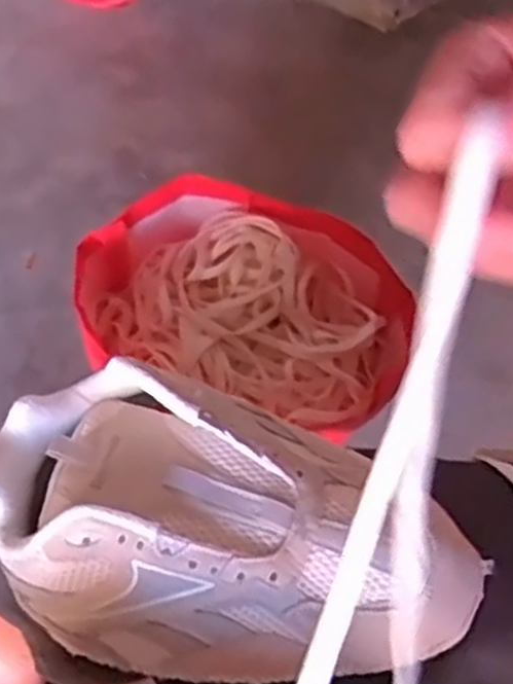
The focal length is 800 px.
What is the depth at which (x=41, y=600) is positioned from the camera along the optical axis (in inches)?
14.63

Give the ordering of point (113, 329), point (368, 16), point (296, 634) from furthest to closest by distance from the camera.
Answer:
1. point (368, 16)
2. point (113, 329)
3. point (296, 634)

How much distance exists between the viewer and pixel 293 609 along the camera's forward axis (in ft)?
1.220

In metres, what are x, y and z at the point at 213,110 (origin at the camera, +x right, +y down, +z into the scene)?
(-0.064, -0.330, 1.143)

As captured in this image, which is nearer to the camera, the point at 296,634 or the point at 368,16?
the point at 296,634

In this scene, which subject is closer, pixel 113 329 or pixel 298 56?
pixel 113 329

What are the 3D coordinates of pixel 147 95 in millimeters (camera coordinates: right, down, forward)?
(-156, -350, 1123)

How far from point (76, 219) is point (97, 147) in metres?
0.127

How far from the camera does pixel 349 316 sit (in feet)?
2.325

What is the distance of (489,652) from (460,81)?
0.256m

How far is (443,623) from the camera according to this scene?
0.368 metres

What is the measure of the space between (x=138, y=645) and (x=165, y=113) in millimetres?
882

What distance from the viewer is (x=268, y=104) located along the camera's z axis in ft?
3.829

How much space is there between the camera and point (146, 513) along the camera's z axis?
36.4 centimetres

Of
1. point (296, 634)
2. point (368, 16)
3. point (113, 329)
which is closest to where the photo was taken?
point (296, 634)

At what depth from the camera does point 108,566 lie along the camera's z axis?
0.353 m

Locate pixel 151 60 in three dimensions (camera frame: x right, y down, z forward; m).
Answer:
(-0.151, -0.402, 1.132)

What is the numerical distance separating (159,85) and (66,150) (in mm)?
168

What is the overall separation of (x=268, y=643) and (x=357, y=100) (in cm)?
96.5

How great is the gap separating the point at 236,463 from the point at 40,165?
31.18 inches

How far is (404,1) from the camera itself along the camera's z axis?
1155mm

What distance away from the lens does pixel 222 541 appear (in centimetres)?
36.7
